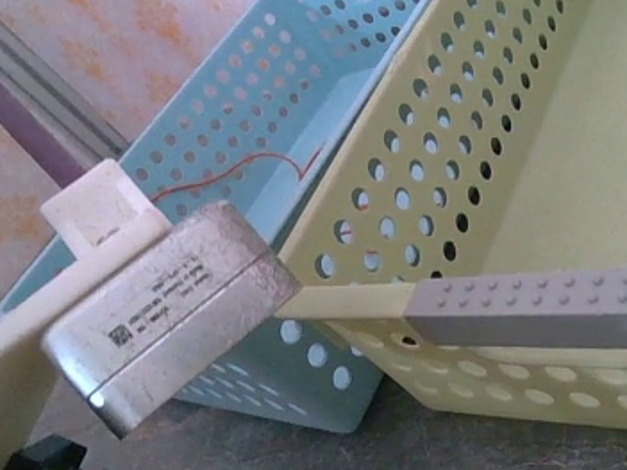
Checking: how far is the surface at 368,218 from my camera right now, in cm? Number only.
24.6
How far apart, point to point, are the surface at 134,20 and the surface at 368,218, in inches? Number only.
18.2
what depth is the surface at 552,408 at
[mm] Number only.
200
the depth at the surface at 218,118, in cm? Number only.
46.5
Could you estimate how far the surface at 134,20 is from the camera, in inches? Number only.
25.1
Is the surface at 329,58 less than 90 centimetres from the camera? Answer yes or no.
Yes
